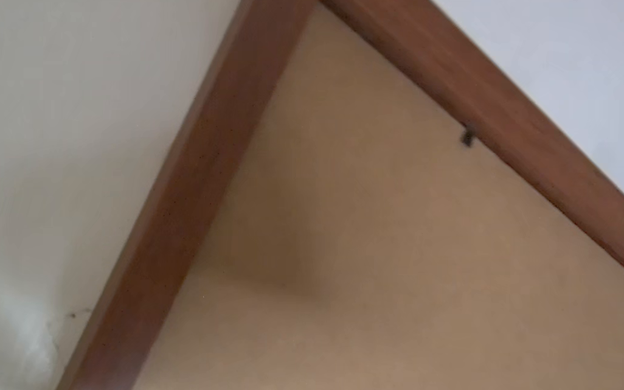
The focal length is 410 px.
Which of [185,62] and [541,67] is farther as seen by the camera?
[541,67]

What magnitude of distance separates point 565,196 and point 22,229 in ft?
0.62

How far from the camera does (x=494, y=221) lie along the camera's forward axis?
171 millimetres

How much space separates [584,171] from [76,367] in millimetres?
188

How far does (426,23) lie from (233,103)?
6.4cm

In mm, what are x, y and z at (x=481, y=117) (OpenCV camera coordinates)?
(53, -23, 153)

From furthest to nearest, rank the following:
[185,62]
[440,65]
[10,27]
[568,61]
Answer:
1. [568,61]
2. [440,65]
3. [185,62]
4. [10,27]

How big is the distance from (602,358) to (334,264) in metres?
0.15

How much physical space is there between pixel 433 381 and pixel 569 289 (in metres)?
0.07

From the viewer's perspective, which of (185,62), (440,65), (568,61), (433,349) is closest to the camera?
(185,62)

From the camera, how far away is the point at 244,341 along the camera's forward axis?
0.398 ft

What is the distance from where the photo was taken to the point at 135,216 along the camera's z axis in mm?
105

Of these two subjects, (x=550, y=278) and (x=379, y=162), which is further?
(x=550, y=278)

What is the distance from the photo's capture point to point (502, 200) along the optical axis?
0.17 m

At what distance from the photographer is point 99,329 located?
92 mm

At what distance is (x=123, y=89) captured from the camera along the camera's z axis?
0.330 feet

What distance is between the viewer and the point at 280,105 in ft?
0.40

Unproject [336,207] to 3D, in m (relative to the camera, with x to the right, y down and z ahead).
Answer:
(0.006, 0.004, 0.135)

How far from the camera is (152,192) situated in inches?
4.08

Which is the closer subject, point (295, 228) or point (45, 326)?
point (45, 326)

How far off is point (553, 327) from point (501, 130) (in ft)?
0.30

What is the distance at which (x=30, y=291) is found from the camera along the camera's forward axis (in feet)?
0.30

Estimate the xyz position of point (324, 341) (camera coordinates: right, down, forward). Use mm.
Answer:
(3, 46, 137)
